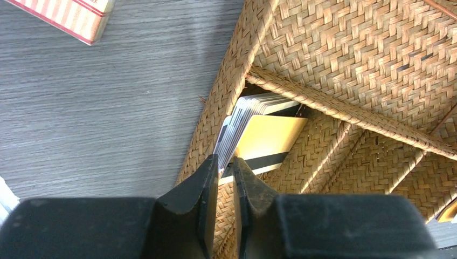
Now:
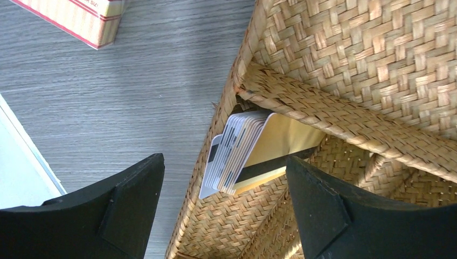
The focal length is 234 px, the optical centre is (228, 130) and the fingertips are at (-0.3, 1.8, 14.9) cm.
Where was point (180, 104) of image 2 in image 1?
[168, 99]
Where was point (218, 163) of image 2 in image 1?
[225, 143]
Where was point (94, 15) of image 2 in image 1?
[90, 10]
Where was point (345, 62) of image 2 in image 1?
[308, 57]
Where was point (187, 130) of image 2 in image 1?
[173, 124]
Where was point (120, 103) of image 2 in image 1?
[104, 102]
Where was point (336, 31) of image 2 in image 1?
[301, 31]
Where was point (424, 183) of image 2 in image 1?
[365, 149]
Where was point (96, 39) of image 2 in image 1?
[89, 34]
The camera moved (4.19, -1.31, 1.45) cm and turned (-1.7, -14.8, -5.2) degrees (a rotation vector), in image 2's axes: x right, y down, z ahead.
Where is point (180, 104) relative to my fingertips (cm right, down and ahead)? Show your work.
Match in image 1: (168, 99)
Lens distortion: small
With the camera's turn undone = (168, 99) rotated by (1.7, 14.8, 5.2) degrees = (233, 90)
Disparity in x = 233 − 180 = 53 px
Pixels from centre = 233 − 228 = 5 px
Depth = (focal length × move right − pixels from centre × move ahead) / disparity = (234 × 4.19 − 5 × 1.45) / 53 = (980.46 − 7.25) / 53 = 973.21 / 53 = 18.4 cm
Right of the camera = (x − centre x) × depth / focal length = (180 − 228) × 18.4 / 234 = -3.8 cm
Down from the camera = (y − centre y) × depth / focal length = (104 − 130) × 18.4 / 234 = -2.0 cm
From the fingertips = (right, down, depth) − fingertips = (-3.8, -2.0, 18.4) − (-0.3, 1.8, 14.9) = (-3.5, -3.8, 3.5) cm
Between the fingers? no
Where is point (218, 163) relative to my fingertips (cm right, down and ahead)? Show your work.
Match in image 1: (225, 143)
Lens distortion: small
With the camera's turn undone = (225, 143) rotated by (1.7, 14.8, 5.2) degrees = (286, 139)
Disparity in x = 286 − 218 = 68 px
Pixels from centre = 286 − 228 = 58 px
Depth = (focal length × move right − pixels from centre × move ahead) / disparity = (234 × 4.19 − 58 × 1.45) / 68 = (980.46 − 84.1) / 68 = 896.36 / 68 = 13.2 cm
Right of the camera = (x − centre x) × depth / focal length = (218 − 228) × 13.2 / 234 = -0.6 cm
Down from the camera = (y − centre y) × depth / focal length = (163 − 130) × 13.2 / 234 = 1.9 cm
From the fingertips = (right, down, depth) − fingertips = (-0.6, 1.9, 13.2) − (-0.3, 1.8, 14.9) = (-0.3, 0.1, -1.7) cm
Between the fingers? maybe
